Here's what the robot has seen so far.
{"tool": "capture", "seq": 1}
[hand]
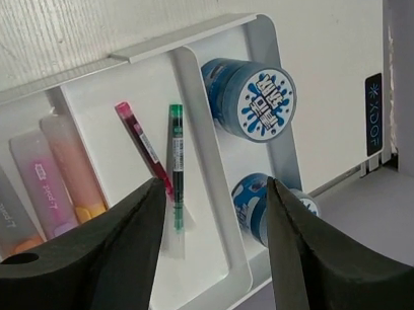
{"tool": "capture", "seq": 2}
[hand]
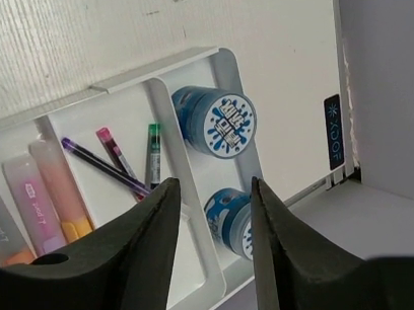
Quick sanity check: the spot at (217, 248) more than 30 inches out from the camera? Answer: no
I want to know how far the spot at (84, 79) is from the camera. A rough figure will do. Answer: 14 inches
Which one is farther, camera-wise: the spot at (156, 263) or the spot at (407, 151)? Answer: the spot at (407, 151)
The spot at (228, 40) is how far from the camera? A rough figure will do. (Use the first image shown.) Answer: 14 inches
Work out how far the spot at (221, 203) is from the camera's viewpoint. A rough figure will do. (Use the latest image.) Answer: 17 inches
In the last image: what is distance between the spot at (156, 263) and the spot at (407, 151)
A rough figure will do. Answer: 21 inches
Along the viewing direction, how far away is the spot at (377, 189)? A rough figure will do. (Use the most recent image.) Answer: 24 inches
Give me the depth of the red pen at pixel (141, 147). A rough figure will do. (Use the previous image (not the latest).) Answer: 13 inches
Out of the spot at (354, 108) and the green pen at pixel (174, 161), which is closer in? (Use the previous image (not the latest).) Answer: the green pen at pixel (174, 161)
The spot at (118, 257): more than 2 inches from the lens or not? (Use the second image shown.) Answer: yes
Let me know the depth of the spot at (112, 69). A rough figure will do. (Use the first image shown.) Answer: 12 inches
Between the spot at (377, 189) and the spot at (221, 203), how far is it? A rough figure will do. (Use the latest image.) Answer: 12 inches
